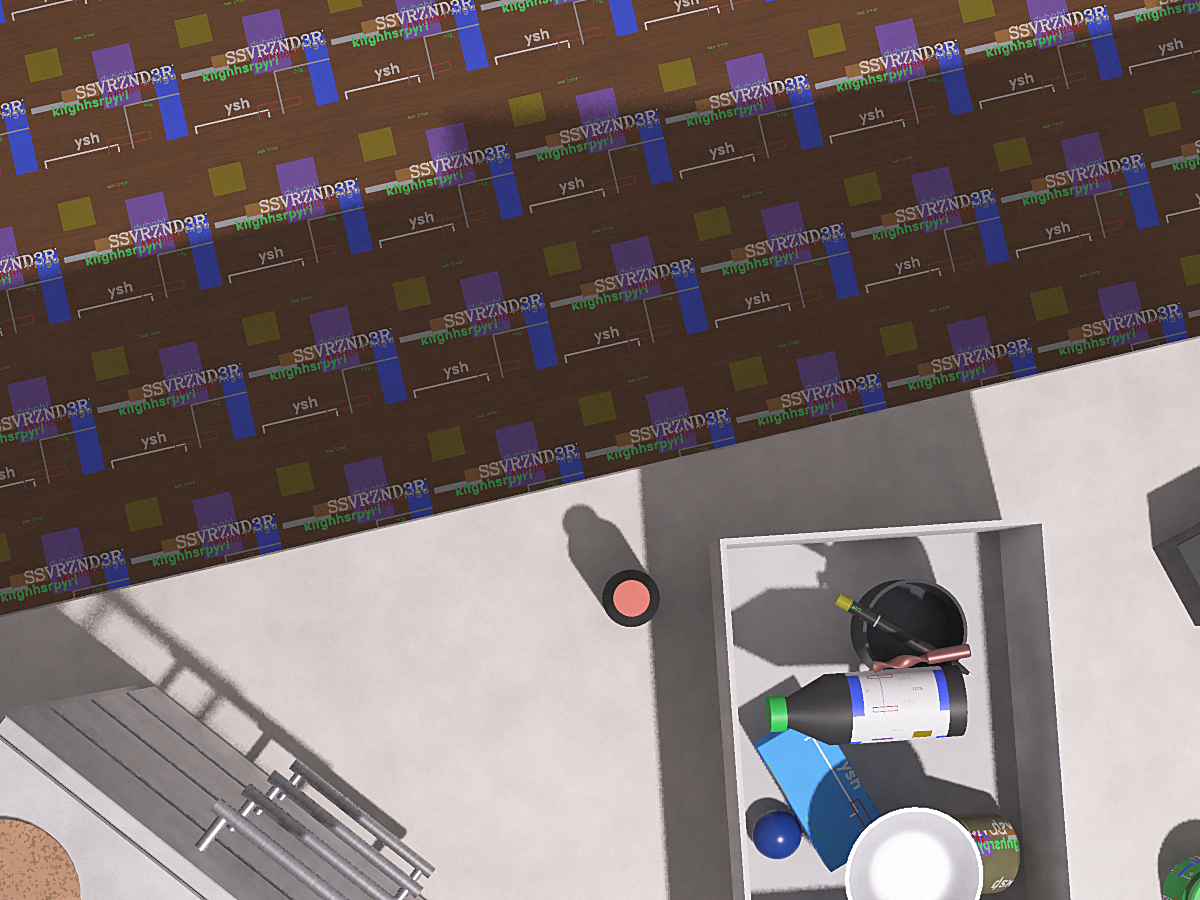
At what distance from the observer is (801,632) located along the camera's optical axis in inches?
87.08

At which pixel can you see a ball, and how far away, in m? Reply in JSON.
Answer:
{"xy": [776, 834], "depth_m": 2.159}

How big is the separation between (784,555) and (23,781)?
2.619 feet

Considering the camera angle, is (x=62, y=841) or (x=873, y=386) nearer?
(x=62, y=841)

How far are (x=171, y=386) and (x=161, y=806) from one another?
1260mm

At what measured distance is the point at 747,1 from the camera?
2.97m

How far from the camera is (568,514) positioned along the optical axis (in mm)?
2221

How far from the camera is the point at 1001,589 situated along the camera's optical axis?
2.21 metres

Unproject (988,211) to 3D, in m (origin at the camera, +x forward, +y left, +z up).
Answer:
(2.959, -0.455, 0.280)

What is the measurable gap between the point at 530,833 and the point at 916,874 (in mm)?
351

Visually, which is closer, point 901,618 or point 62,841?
point 62,841

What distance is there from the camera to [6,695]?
2.21 metres

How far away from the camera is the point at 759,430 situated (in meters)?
2.94

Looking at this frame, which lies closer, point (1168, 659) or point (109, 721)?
point (109, 721)

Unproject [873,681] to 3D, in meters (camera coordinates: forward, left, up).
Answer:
(2.047, -0.222, -0.188)

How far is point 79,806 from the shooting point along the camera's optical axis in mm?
1636

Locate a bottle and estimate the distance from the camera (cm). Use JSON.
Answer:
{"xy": [631, 598], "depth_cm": 208.3}

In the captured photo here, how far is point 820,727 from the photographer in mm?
2040

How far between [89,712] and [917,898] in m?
0.69
